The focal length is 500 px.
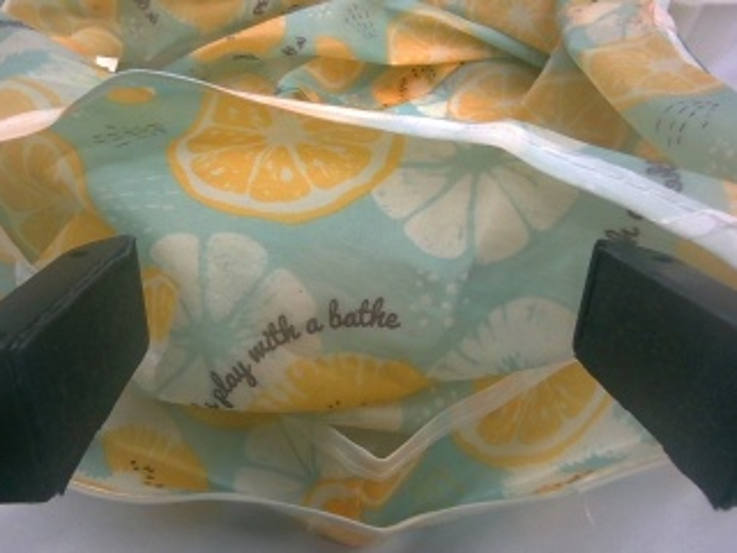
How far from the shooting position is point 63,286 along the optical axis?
2.75 inches

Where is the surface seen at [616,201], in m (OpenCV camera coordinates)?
(0.044, -0.013, 0.093)

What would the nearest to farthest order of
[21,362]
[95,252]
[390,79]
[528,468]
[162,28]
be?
[21,362]
[95,252]
[528,468]
[162,28]
[390,79]

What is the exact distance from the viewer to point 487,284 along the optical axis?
104 mm

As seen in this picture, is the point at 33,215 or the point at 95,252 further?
the point at 33,215

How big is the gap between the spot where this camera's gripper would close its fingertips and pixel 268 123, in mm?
34

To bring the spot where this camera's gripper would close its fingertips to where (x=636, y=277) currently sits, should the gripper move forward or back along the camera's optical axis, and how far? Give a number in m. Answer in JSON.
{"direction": "back", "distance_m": 0.030}

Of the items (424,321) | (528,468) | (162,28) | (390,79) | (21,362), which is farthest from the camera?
(390,79)

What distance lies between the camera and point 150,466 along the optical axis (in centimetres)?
11.5

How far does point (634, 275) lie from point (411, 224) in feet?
0.134

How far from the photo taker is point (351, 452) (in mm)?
107

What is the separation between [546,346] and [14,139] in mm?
120

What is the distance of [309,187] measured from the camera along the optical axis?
10.4cm

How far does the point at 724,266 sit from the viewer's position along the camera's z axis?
0.092m

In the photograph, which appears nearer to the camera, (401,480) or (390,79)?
(401,480)

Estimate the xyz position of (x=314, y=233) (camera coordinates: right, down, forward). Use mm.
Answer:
(-11, -9, 100)

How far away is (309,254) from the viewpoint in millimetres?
99

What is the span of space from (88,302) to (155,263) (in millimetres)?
29

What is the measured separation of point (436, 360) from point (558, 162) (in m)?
0.045

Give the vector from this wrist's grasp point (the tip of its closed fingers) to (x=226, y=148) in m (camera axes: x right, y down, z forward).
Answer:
(-0.027, -0.024, 0.002)

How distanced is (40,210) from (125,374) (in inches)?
2.07

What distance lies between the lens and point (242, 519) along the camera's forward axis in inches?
4.75

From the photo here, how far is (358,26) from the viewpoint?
23.6 cm

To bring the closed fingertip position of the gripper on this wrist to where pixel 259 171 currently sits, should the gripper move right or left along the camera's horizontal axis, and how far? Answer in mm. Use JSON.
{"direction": "left", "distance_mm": 19}

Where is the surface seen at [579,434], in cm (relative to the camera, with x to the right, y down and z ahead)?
(5.1, 3.9, 12.7)

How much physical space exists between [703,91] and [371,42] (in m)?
0.147

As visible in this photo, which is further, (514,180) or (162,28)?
(162,28)
